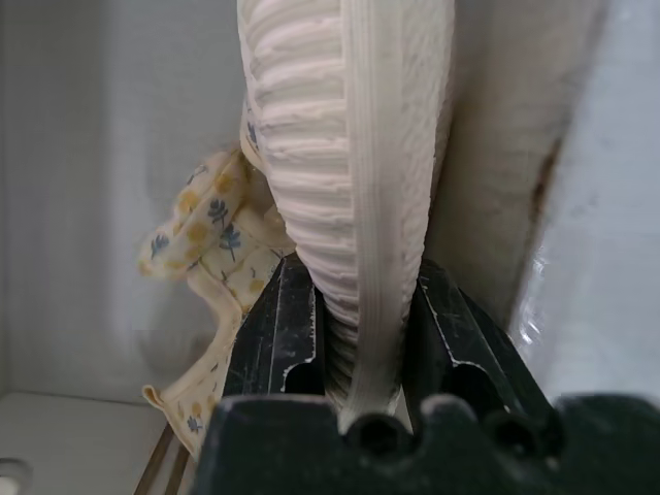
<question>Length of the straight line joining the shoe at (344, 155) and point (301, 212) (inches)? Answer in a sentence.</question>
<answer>Measured in 3D, the distance from the shoe at (344, 155) to point (301, 212) is 0.5 in.</answer>
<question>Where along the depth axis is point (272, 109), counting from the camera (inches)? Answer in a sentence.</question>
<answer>The range from the camera to point (272, 109) is 2.4 in.</answer>
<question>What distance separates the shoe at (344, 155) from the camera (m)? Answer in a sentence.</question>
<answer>Seen from the camera, the shoe at (344, 155) lies at a depth of 0.057 m.</answer>
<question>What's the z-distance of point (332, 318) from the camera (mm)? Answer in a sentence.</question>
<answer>Relative to the camera, point (332, 318) sits at a depth of 71 mm.</answer>
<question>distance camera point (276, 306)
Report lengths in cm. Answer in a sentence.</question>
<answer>Point (276, 306) sits 6.8 cm from the camera.</answer>
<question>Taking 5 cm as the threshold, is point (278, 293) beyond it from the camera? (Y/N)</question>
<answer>Y</answer>
